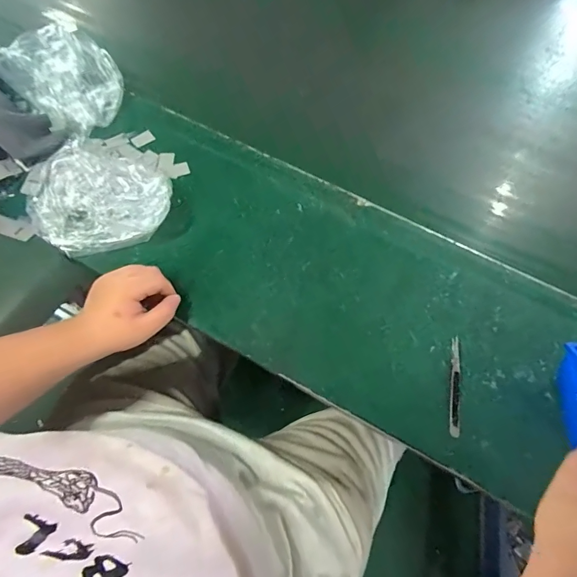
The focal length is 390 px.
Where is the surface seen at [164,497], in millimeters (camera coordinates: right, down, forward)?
(-112, 188, 355)

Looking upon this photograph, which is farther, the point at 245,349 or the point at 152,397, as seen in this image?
the point at 152,397

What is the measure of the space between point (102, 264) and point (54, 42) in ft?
1.239

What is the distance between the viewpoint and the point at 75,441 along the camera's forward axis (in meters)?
0.381

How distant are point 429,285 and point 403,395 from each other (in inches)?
6.14

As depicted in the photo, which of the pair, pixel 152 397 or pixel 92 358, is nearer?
pixel 92 358

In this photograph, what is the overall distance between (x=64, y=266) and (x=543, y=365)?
2.061ft

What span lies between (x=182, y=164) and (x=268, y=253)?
0.204 metres

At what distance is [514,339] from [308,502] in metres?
0.331

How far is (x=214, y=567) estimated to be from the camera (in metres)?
0.313

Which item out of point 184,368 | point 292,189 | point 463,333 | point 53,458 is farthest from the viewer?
point 184,368

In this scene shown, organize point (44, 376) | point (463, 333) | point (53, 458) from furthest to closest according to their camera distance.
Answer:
point (463, 333), point (44, 376), point (53, 458)

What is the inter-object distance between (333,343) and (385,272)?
0.125 metres

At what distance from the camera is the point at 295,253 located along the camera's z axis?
21.38 inches

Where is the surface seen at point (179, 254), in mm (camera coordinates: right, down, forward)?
(-148, -46, 535)

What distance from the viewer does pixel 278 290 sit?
20.49 inches

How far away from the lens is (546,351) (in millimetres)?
492

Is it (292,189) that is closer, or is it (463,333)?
(463,333)

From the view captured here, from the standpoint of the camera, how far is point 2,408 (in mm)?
422

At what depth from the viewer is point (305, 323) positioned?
504 mm

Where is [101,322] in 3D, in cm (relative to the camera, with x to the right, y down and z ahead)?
(-21.2, 3.8, 44.6)

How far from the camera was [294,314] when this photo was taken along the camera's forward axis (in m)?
0.509

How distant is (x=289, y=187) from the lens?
1.943 ft
